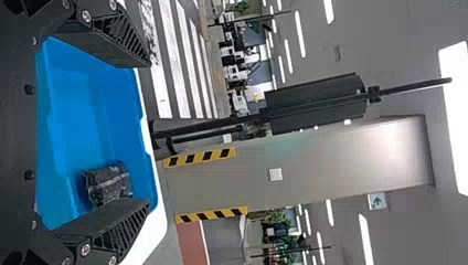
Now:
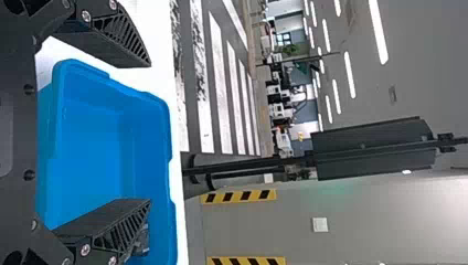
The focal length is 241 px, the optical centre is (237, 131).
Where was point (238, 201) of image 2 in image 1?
[201, 161]
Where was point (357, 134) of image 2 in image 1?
[304, 90]
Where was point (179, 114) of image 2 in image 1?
hidden
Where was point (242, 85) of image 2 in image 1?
[195, 47]
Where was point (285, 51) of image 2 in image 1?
[237, 9]
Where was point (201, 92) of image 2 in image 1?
[153, 55]
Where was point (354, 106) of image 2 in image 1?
[304, 66]
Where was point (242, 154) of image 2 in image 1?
[200, 117]
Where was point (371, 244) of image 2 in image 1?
[318, 185]
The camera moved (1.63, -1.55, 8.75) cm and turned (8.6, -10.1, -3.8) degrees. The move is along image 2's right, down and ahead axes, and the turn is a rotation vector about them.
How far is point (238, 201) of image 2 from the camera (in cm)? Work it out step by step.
In image 1: (201, 161)
Lens distortion: small
Corrected for the turn = (201, 161) rotated by (-8.6, 10.1, 3.8) degrees = (240, 197)
Disparity in y = 197 - 201 = -4 px, too small to triangulate
Depth ≈ 241.4 cm
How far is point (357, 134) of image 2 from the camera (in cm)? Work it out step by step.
In image 1: (304, 90)
Lens distortion: small
Corrected for the turn = (304, 90) rotated by (-8.6, 10.1, 3.8) degrees = (353, 131)
Disparity in x = 353 - 357 = -4 px, too small to triangulate
Depth ≈ 159.2 cm
